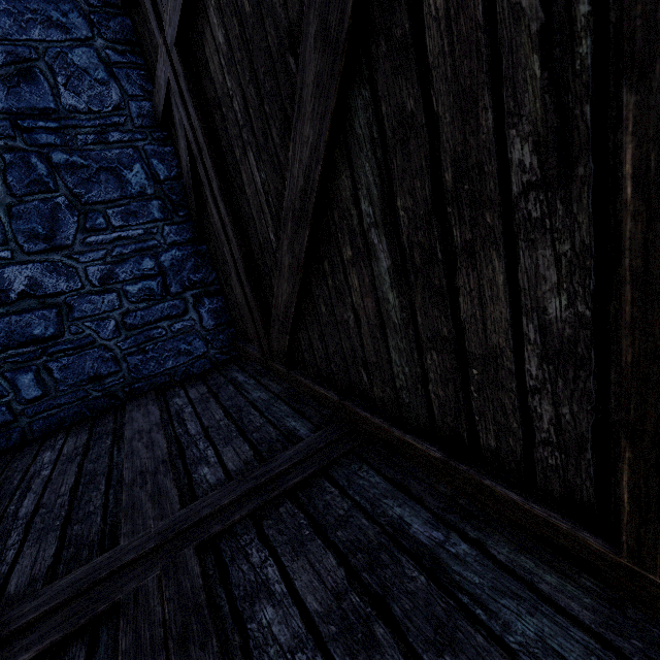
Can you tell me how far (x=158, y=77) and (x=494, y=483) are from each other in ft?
13.8

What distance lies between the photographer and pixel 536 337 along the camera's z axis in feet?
3.34

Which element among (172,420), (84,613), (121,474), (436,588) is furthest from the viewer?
(172,420)

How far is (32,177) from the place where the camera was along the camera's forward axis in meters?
3.36

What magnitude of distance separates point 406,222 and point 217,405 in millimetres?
2693

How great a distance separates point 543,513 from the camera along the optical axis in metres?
1.12

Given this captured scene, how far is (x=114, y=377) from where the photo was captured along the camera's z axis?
3.94m

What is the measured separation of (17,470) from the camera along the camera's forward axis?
9.70ft

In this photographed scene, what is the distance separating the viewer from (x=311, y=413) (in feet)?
8.79

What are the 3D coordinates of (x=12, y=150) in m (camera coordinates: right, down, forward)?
(-3.14, -1.78, 3.26)

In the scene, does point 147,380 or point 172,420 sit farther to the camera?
point 147,380

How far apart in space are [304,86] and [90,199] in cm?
336

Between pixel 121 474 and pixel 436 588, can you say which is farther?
pixel 121 474

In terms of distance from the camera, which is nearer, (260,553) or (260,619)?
(260,619)

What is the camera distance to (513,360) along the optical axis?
1.12 meters

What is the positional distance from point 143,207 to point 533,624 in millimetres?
4664

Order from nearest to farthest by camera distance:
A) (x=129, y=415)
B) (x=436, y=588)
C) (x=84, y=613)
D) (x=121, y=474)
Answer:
(x=436, y=588) → (x=84, y=613) → (x=121, y=474) → (x=129, y=415)

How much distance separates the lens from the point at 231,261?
3.22m

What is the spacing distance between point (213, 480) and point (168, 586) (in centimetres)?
69

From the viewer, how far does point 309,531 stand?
5.32 feet

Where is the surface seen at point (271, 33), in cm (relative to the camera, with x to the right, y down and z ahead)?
(-28, -144, 160)

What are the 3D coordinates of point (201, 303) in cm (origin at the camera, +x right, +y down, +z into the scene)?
(-169, -35, 434)

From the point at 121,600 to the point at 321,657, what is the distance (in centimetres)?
97
